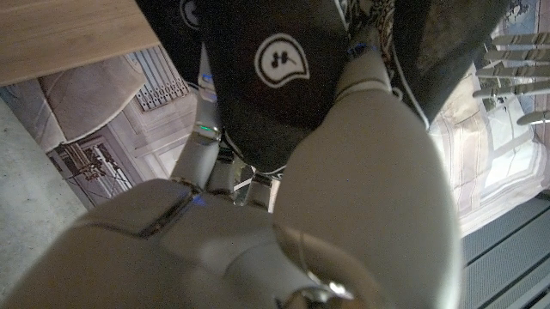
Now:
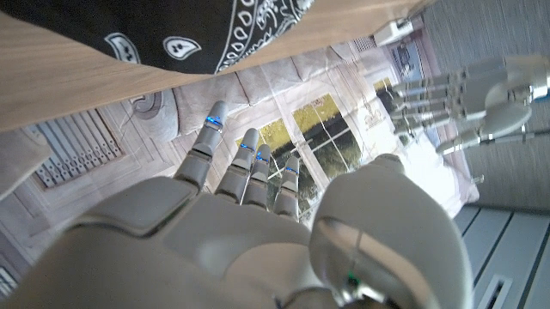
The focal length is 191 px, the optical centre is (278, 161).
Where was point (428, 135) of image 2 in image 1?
[521, 102]
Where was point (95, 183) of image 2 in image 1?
[178, 112]
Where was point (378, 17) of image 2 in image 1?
out of view
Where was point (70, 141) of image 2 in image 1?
[158, 71]
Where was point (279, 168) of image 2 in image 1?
hidden
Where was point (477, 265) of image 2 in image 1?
[532, 259]
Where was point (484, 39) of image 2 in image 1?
out of view
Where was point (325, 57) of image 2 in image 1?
out of view
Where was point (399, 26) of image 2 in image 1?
out of view
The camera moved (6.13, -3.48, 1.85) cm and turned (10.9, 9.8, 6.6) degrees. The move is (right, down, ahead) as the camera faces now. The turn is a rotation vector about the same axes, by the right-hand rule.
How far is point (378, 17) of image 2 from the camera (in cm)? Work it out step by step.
Same point in image 1: out of view, so can't triangulate
Estimated depth ≈ 60.6 cm
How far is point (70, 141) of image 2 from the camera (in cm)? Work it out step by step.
Same point in image 1: (158, 71)
Lens distortion: small, but non-square pixels can throw off triangulation
Estimated depth ≈ 38.3 cm
